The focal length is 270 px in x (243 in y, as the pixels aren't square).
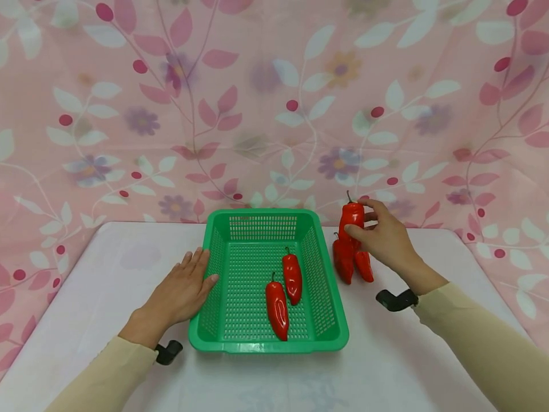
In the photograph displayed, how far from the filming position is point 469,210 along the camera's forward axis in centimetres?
71.5

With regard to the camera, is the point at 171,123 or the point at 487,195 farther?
the point at 487,195

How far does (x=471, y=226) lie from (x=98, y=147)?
0.928 m

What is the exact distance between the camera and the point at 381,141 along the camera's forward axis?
58.7 centimetres

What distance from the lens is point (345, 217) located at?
54.1 centimetres

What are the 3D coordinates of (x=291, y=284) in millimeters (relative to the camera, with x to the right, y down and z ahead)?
(37, 191, 590)

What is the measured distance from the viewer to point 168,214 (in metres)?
0.735

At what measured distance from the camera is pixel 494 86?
50.3 centimetres

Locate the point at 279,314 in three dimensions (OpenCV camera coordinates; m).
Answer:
(0.008, 0.239, 0.534)

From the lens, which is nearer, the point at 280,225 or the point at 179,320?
the point at 179,320

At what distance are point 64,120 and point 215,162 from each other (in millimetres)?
303

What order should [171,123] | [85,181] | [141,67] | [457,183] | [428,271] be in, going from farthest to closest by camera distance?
1. [457,183]
2. [85,181]
3. [171,123]
4. [141,67]
5. [428,271]

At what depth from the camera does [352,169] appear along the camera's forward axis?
2.097ft

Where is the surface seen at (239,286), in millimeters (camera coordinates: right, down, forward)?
(-81, 204, 605)

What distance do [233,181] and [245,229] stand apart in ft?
0.467

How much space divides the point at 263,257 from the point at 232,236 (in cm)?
10.2

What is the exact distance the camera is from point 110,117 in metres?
0.520

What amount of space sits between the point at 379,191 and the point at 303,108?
31.2cm

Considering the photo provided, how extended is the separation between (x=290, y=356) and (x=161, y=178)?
51.9cm

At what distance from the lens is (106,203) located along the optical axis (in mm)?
698

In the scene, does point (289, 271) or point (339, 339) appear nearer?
point (339, 339)

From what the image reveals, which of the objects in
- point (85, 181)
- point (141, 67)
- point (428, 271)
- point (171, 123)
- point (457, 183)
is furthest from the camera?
point (457, 183)

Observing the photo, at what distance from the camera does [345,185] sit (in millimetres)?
669
